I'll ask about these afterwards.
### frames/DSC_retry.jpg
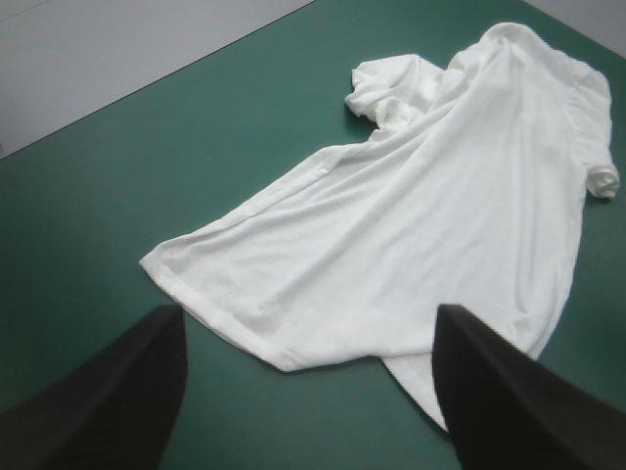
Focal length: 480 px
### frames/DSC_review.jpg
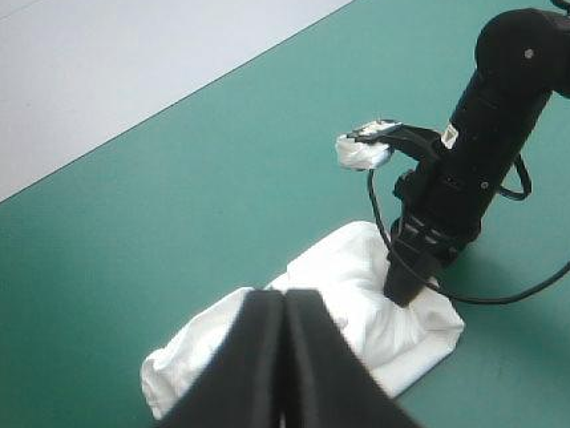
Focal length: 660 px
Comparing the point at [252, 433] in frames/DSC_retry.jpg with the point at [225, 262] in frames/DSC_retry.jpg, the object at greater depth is the point at [225, 262] in frames/DSC_retry.jpg.
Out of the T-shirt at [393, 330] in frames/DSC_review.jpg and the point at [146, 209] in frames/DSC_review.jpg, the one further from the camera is the point at [146, 209] in frames/DSC_review.jpg.
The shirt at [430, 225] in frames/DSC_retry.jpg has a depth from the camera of five hundred sixty-two millimetres.
